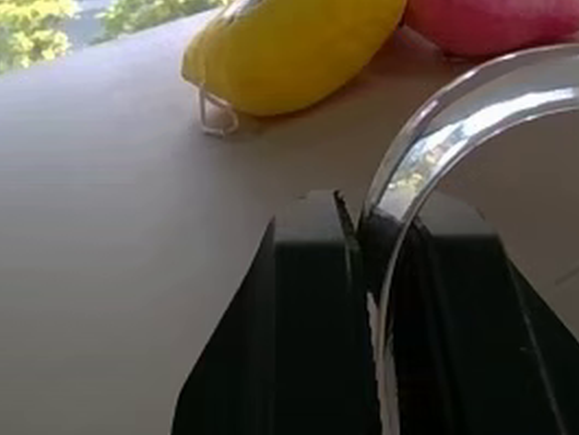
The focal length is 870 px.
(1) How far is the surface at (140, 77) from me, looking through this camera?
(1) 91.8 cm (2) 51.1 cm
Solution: (2)
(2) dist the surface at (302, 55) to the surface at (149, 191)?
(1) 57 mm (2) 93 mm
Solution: (2)
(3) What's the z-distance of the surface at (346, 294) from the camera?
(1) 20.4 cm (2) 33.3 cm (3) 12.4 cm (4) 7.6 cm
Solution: (4)
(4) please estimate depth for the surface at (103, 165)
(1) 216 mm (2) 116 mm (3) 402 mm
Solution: (3)
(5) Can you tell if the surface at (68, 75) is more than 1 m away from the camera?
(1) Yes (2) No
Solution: (2)
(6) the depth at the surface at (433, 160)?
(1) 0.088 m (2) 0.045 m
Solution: (1)
